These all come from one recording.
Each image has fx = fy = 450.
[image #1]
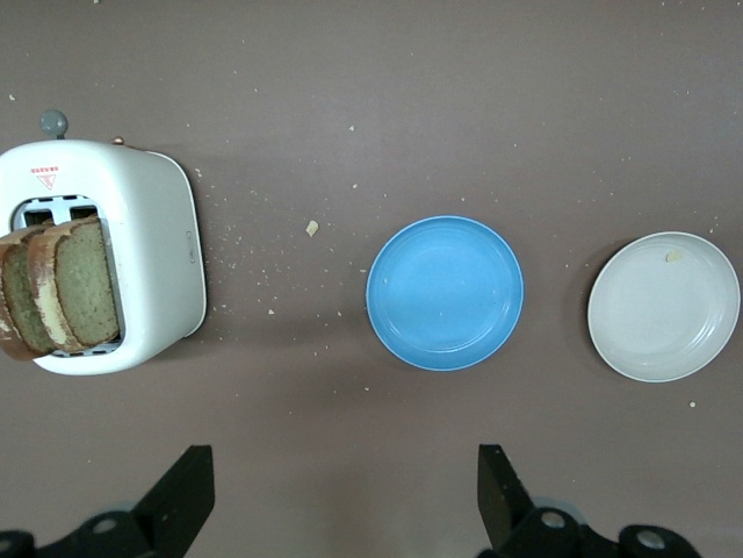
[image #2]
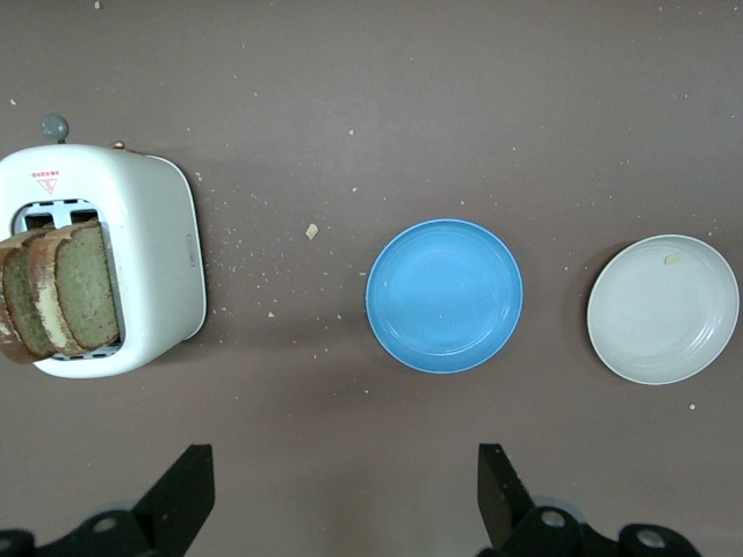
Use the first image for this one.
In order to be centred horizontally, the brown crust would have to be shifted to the right.
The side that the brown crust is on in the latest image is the left.
